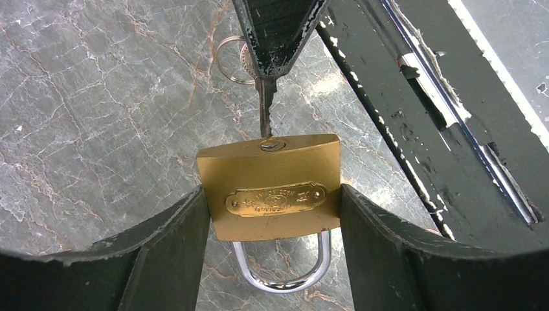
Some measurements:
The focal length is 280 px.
| proximity winner the spot at [505, 15] vs the spot at [82, 65] | The spot at [82, 65] |
| farther one between the spot at [492, 141] and the spot at [173, 249] | The spot at [492, 141] |
| the spot at [258, 276] distance from viewpoint | 0.192 m |
| the spot at [414, 157] range from camera | 0.220 m |
| lens-to-spot at [523, 68] distance | 0.241 m |
